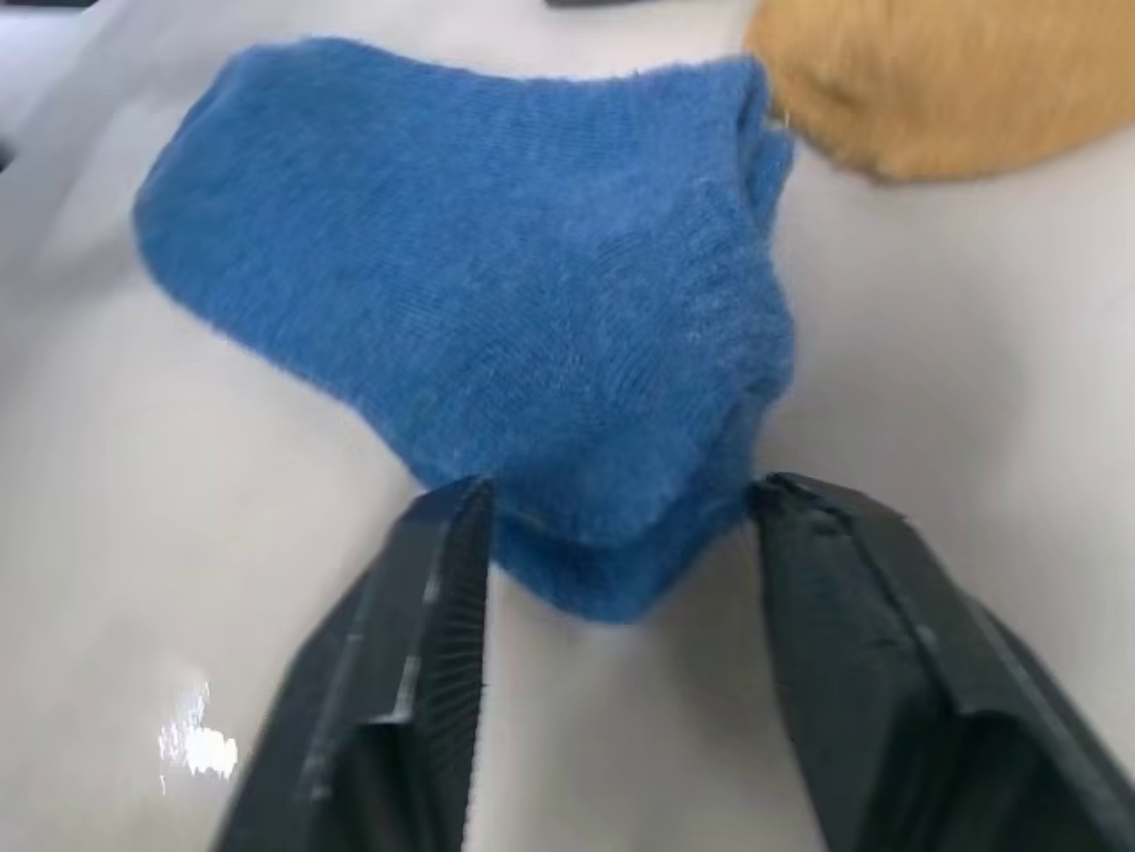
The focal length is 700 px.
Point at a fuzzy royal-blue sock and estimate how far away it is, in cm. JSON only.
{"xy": [513, 300], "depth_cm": 11.6}
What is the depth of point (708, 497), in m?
0.10
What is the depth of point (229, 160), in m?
0.15
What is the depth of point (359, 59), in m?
0.15
